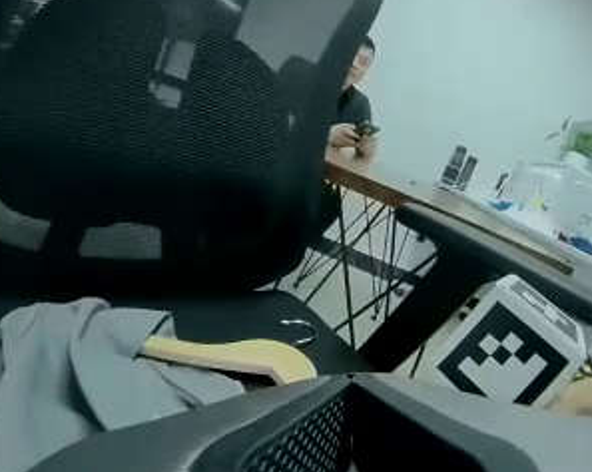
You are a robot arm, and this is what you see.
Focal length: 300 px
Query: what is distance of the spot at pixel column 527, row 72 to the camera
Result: 52.0 inches
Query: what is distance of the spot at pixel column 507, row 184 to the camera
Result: 43.7 inches
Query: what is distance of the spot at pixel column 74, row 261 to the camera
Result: 12.1 inches
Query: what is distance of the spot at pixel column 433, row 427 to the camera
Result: 2.6 inches
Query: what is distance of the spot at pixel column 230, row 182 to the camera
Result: 13.8 inches
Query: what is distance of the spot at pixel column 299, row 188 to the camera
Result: 15.7 inches
